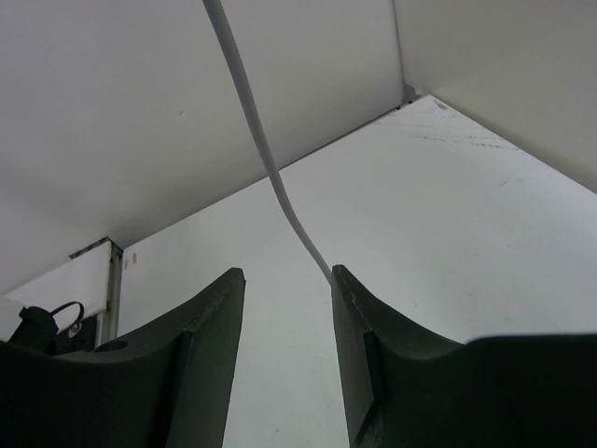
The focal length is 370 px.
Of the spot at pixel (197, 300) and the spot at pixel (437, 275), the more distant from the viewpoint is the spot at pixel (437, 275).
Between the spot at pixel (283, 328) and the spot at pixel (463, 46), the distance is 0.520 m.
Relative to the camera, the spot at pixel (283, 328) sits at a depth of 0.489 m.
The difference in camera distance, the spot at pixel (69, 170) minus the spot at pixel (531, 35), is 0.222 m.
